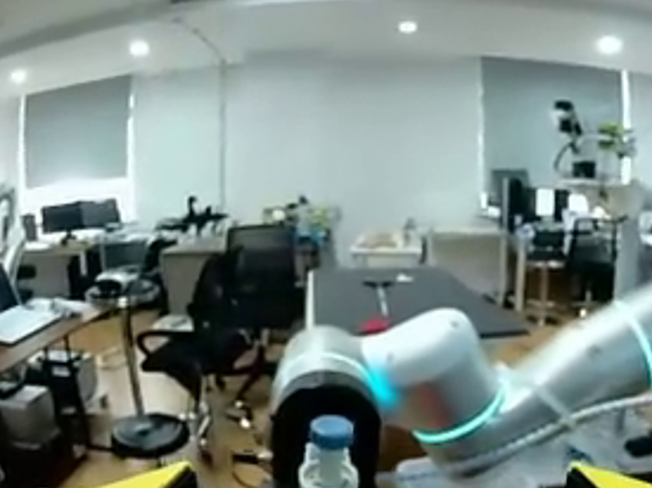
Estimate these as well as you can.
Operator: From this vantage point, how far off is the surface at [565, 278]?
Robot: 441 centimetres.
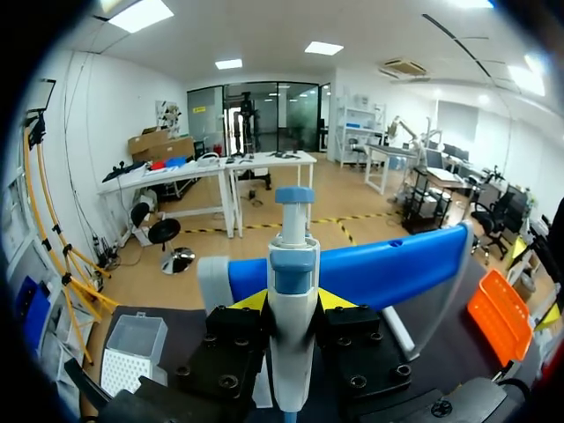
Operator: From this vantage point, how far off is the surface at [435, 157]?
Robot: 160 centimetres.
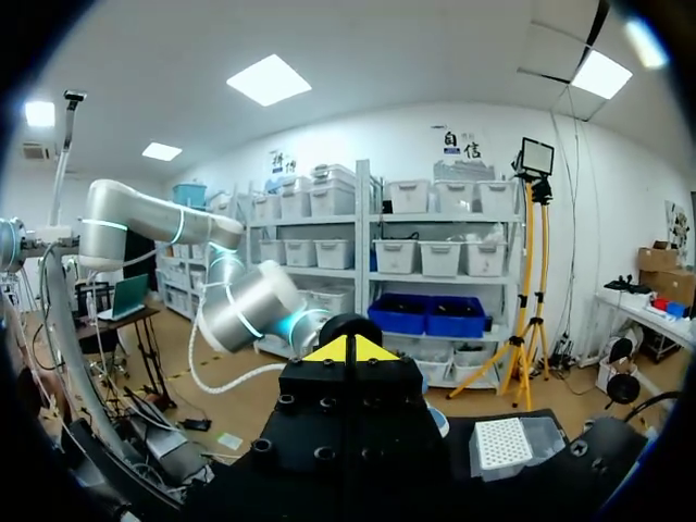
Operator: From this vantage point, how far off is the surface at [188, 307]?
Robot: 274 centimetres.
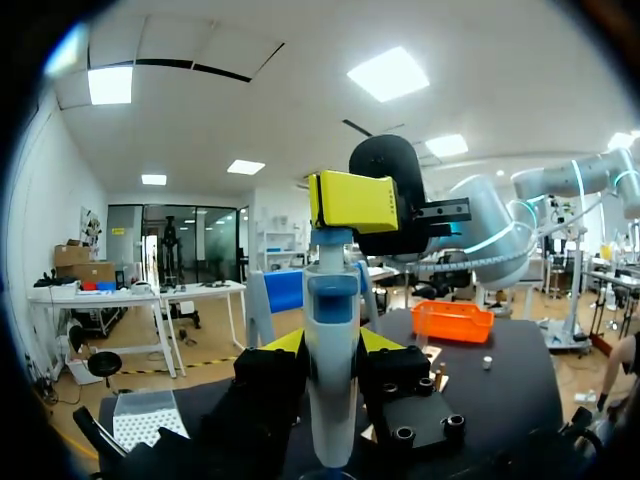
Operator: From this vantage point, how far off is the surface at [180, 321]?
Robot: 255 centimetres.
